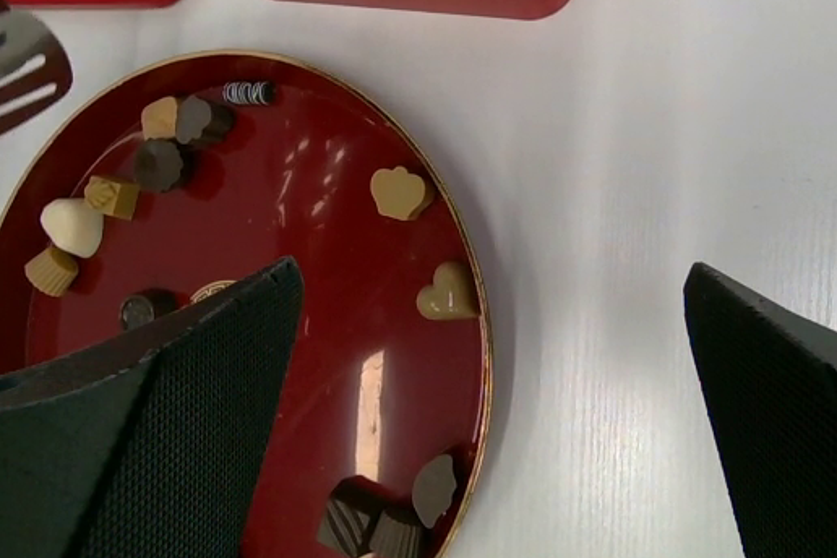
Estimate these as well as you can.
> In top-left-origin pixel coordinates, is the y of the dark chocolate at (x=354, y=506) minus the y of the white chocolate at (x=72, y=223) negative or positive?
Positive.
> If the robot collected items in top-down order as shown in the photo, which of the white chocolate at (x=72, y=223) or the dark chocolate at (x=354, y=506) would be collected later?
The dark chocolate.
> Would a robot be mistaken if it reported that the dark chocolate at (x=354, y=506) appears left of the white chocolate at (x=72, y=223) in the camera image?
Yes.
